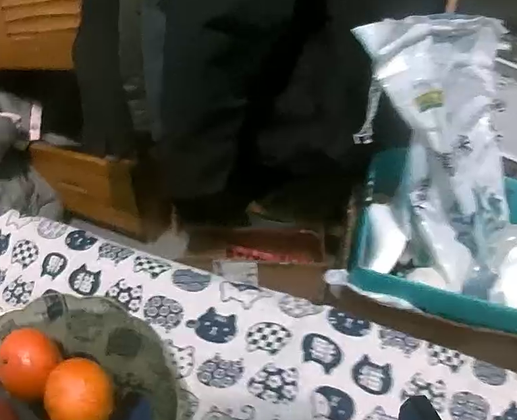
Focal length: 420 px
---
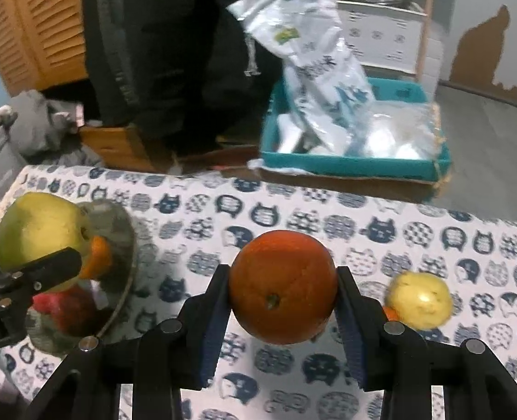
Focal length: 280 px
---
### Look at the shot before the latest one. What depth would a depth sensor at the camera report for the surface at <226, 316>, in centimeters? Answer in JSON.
{"value_cm": 38.2}

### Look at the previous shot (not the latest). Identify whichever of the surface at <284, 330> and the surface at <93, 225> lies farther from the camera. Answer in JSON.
{"value": "surface at <93, 225>"}

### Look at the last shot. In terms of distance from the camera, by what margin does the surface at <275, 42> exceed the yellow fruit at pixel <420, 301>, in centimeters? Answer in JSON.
{"value_cm": 17.2}

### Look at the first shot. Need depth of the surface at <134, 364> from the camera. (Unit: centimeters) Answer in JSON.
{"value_cm": 35.3}

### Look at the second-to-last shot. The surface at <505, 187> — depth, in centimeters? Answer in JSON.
{"value_cm": 60.0}

